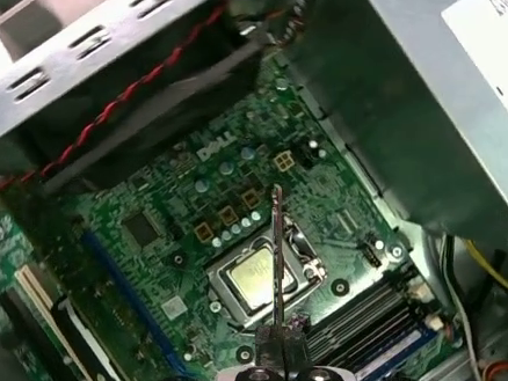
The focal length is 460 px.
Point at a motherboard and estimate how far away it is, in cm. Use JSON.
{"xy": [125, 286], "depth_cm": 28.4}
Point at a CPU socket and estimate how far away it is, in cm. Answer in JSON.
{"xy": [241, 275], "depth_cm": 29.0}
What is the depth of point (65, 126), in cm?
15.2
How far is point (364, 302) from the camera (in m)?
0.30
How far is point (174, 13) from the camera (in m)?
0.14
